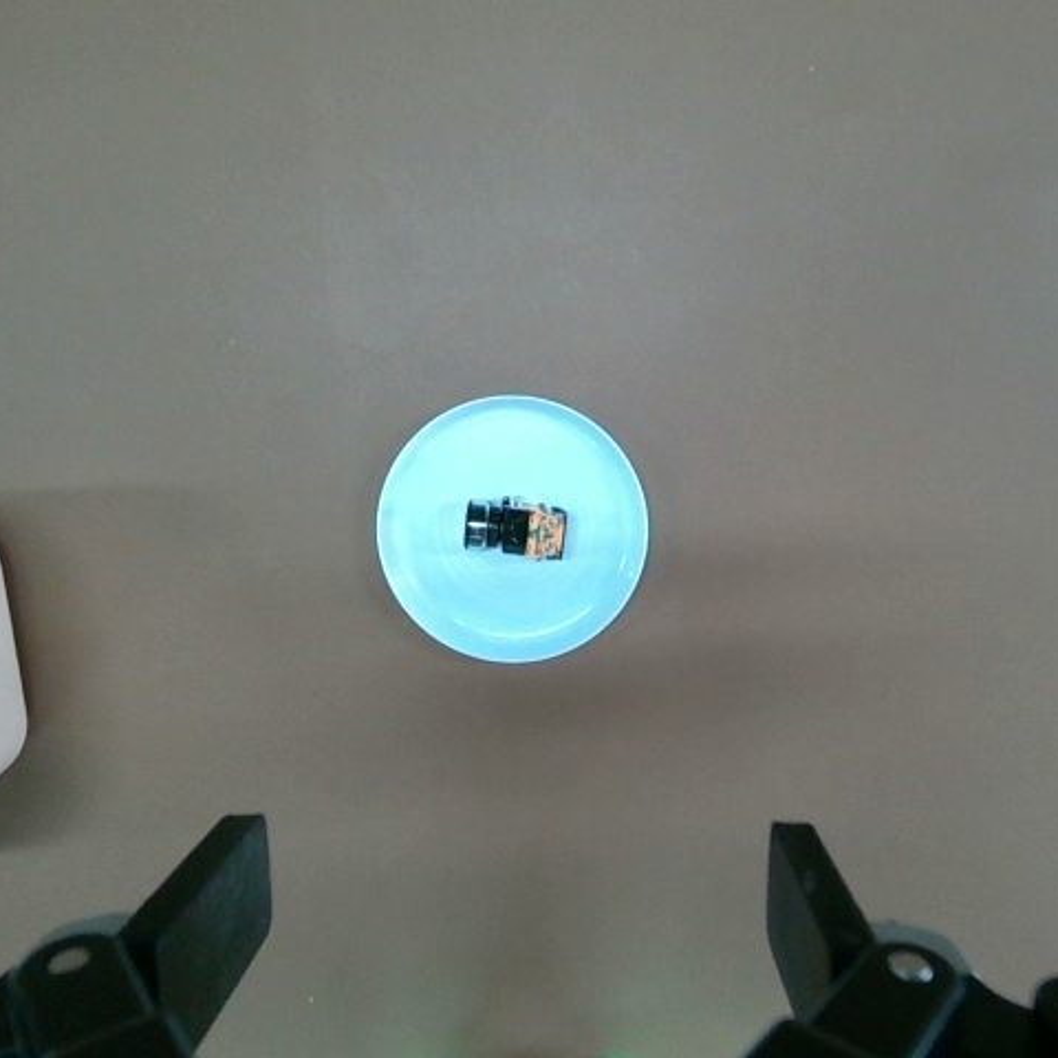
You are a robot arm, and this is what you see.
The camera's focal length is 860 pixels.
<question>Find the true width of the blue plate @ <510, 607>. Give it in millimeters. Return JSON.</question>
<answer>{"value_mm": 186}</answer>
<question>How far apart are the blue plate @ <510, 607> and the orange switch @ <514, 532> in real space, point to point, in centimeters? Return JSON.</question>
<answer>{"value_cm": 6.3}</answer>
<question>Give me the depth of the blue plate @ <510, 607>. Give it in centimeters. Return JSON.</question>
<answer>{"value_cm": 60.5}</answer>
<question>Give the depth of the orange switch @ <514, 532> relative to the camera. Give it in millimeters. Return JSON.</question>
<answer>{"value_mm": 572}</answer>
